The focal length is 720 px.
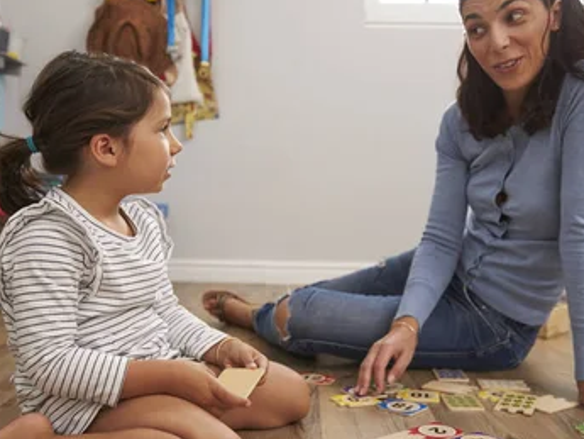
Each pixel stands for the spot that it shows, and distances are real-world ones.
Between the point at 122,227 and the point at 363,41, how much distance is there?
2.27 m

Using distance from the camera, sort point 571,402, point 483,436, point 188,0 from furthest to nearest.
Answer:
point 188,0 → point 571,402 → point 483,436

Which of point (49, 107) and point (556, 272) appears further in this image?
point (556, 272)

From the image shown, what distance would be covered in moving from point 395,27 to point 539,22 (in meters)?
1.85

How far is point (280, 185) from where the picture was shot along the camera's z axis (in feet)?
10.4

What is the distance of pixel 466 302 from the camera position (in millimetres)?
1548

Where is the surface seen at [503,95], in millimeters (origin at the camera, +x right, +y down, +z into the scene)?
(442, -258, 1503)

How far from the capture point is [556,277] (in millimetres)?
1461

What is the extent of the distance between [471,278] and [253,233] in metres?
1.74

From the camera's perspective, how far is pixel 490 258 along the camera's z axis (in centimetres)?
150

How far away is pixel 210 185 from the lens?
316 centimetres

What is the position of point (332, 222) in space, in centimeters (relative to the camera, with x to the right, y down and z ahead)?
(18, 2, 317)

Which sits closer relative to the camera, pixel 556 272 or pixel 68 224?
pixel 68 224

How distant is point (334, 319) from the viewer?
159 centimetres

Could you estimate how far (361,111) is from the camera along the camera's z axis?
314 cm

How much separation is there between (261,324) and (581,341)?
81cm

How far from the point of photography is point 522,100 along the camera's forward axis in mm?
1457

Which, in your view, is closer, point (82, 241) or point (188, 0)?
point (82, 241)

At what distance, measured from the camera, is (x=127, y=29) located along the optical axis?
3029mm

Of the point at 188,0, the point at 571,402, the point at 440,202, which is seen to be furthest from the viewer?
the point at 188,0

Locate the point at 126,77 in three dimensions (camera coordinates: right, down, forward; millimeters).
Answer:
(-234, -201, 1018)

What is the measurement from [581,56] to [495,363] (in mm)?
671

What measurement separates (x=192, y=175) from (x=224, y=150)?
0.18m
